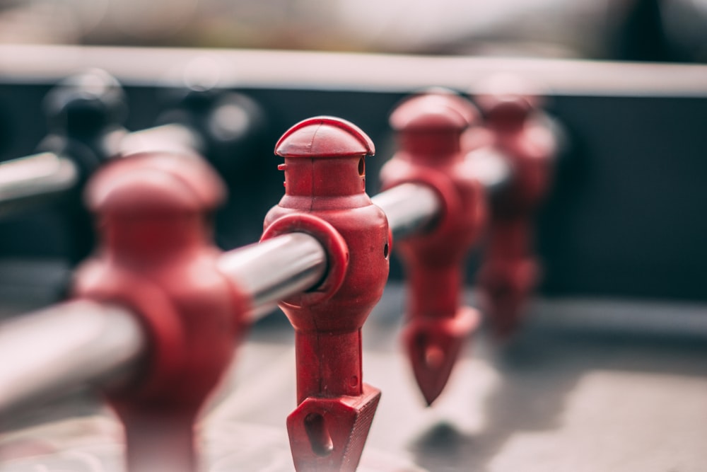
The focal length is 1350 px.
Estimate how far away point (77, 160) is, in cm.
56.0
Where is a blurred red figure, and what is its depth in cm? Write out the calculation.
Position in the image: (445, 235)
Opposite edges: (434, 93), (436, 396)
Size in the image = sqrt((436 - 434)^2 + (396 - 93)^2) = 303 px
Actual size ≈ 10.7 cm
Distance = focal length * actual size / size in the image = 1350 * 10.7 / 303 = 47.7 cm
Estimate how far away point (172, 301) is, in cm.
29.9
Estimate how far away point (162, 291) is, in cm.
29.9
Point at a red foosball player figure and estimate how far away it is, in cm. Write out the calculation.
Position in the image: (514, 205)
Opposite edges: (503, 337), (522, 95)
Size in the image = sqrt((522 - 503)^2 + (337 - 95)^2) = 243 px
Actual size ≈ 10.6 cm
Distance = focal length * actual size / size in the image = 1350 * 10.6 / 243 = 58.9 cm
